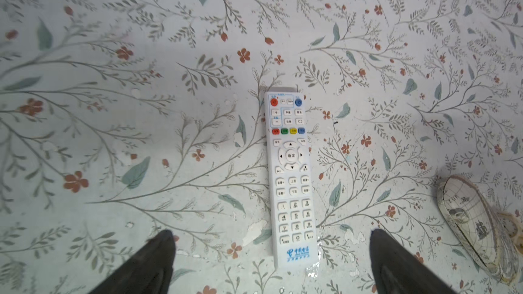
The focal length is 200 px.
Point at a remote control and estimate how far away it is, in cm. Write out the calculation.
Position in the image: (288, 157)
Endpoints: (269, 180), (310, 177)
Size in the image = sqrt((310 - 269)**2 + (180 - 177)**2) = 41 px
Real size ~ 4.8 cm
Distance = focal length * real size / size in the image = 200 * 4.8 / 41 = 23.4 cm
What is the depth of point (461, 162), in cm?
33.2
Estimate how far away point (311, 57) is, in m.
0.281
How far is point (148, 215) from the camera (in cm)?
20.4
